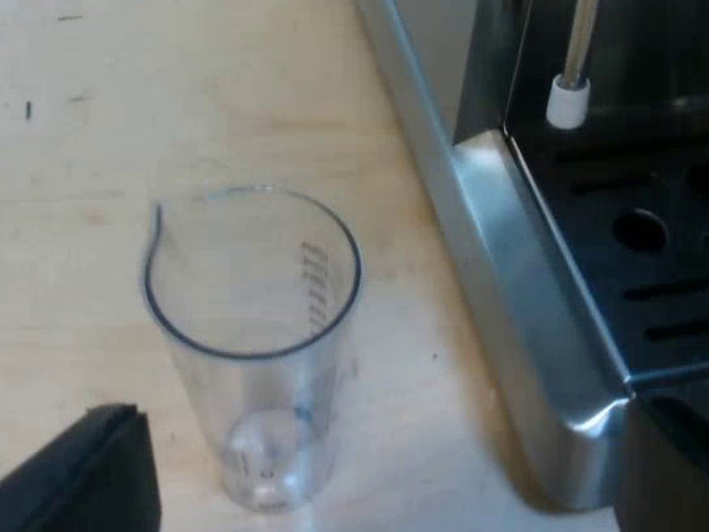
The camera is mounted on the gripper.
### Is distance camera to the surface at (536, 432) smaller than 400 millimetres?
Yes

### How far apart, point to point, are the surface at (536, 432) and the surface at (104, 55)? Roughly is fine. Write numbers in words.
Two hundred eighty millimetres

### Which one is closer up, the surface at (257, 361) or the surface at (188, 189)?
The surface at (257, 361)

### The surface at (487, 134) to the surface at (487, 255), how far? Roughly is fine. Write numbers in words.
Fifty-four millimetres

### Does the surface at (104, 55) or the surface at (487, 134) sit farther from the camera?
The surface at (104, 55)

### Estimate the camera's range to the surface at (487, 255). Roughly is fine. Write numbers in words.
Two hundred seventy-four millimetres

